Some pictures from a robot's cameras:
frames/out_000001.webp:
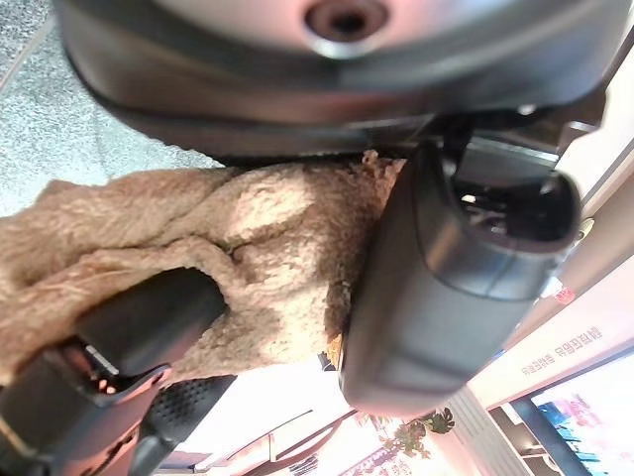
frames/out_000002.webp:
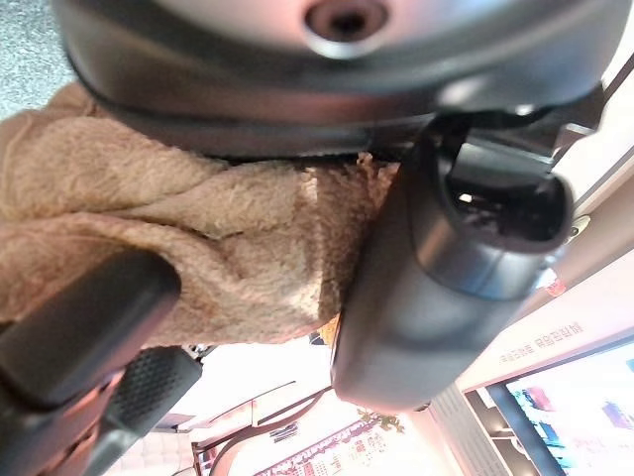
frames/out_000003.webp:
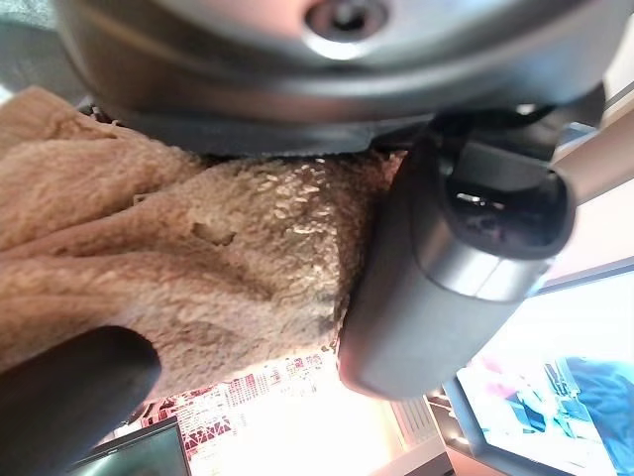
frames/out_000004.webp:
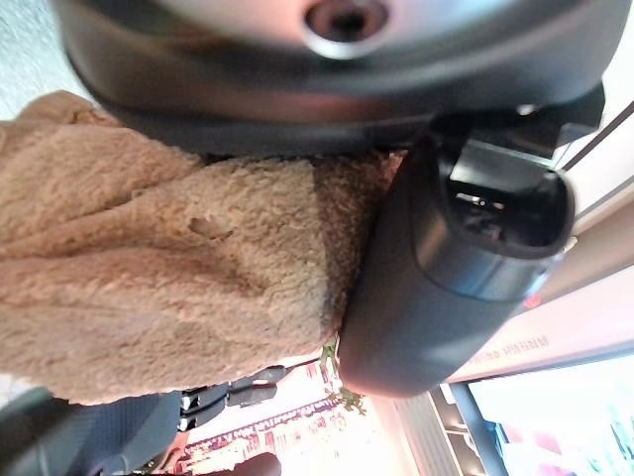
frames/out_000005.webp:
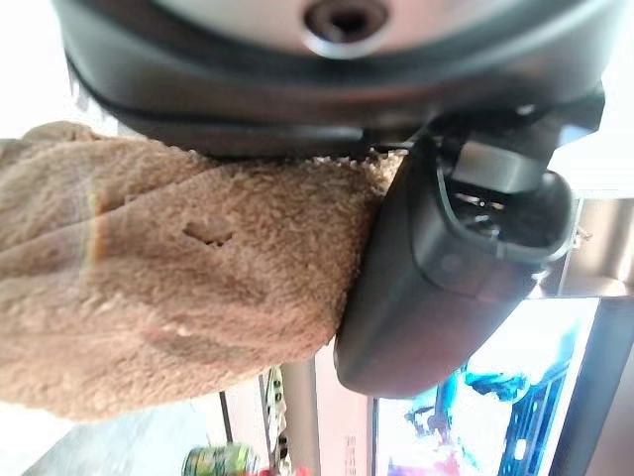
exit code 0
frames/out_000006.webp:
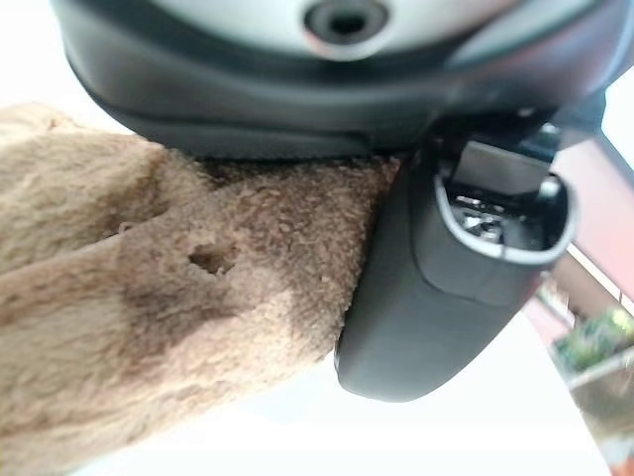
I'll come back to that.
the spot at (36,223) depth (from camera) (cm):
7.2
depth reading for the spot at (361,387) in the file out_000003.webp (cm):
9.5
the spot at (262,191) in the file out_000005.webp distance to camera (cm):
7.5
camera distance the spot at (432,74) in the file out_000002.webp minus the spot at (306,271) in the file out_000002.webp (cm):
-3.6
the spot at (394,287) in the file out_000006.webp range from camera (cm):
6.8
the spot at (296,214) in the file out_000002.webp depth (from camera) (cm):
8.1
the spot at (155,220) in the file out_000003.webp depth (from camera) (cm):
8.3
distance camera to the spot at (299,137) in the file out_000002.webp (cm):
6.1
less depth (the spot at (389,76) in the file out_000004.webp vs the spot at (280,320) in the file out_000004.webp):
spot at (389,76) in the file out_000004.webp
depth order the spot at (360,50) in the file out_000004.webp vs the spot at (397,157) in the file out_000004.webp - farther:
spot at (397,157) in the file out_000004.webp
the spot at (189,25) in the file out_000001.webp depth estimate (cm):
4.0
